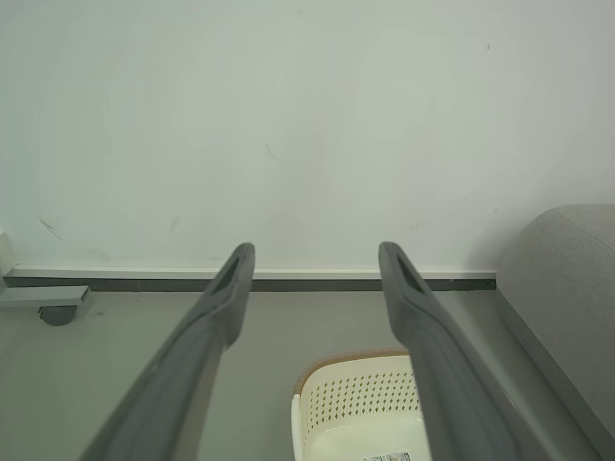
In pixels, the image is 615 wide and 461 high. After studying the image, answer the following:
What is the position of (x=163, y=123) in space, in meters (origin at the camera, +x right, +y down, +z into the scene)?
(-0.254, -0.190, 0.548)

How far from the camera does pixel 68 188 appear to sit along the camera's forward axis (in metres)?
0.59

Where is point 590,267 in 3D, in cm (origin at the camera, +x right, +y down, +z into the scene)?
(48.1, 6.3, 51.0)

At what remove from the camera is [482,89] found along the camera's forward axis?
580 millimetres

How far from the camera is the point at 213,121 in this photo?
1.825ft

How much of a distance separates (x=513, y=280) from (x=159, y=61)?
80.1cm

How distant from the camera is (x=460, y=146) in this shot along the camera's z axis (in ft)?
2.10

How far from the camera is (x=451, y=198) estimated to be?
708 millimetres

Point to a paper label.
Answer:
(389, 458)

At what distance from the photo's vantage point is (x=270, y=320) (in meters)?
0.72

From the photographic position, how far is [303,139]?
1.952 ft

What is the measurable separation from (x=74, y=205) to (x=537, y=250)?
918mm

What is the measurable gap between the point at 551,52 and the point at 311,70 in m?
0.46

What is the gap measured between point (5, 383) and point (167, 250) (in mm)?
357

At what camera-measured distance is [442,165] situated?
659mm

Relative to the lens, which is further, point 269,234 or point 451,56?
point 269,234

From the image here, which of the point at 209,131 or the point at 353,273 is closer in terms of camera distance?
the point at 209,131
